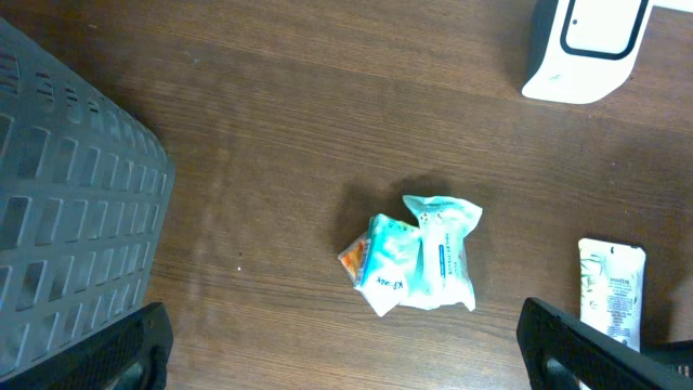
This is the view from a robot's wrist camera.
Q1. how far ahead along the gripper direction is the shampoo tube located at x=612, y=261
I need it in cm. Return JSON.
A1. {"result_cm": 24.7}

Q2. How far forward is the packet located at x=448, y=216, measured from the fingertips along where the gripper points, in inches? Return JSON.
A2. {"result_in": 9.3}

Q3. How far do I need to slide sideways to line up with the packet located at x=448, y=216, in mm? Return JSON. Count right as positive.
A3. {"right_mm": 102}

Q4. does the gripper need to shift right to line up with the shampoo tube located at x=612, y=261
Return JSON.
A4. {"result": true}

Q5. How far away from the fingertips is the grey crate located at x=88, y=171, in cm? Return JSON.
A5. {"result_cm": 22.1}

